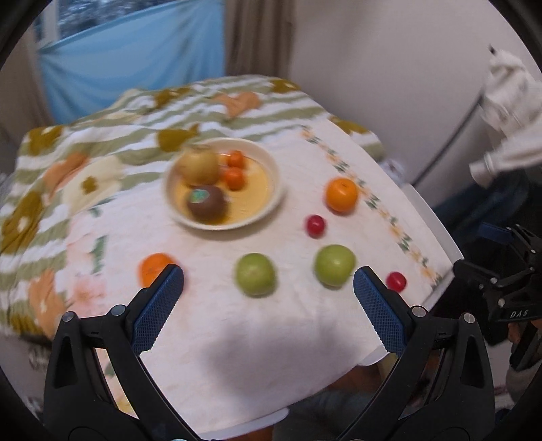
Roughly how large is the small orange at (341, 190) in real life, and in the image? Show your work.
Real span ~ 5.6 cm
Edge pixels: (338, 212), (344, 178)
Span in pixels = sqrt((344 - 338)**2 + (212 - 178)**2) = 35 px
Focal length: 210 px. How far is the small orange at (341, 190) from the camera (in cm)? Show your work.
Distance from the camera = focal length * real span / span in pixels = 210 * 5.6 / 35 = 33.6 cm
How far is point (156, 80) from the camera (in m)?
1.100
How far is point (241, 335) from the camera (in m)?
0.218
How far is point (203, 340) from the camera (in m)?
0.208
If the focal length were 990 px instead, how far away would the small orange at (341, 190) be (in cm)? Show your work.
Distance from the camera = focal length * real span / span in pixels = 990 * 5.6 / 35 = 158.4 cm
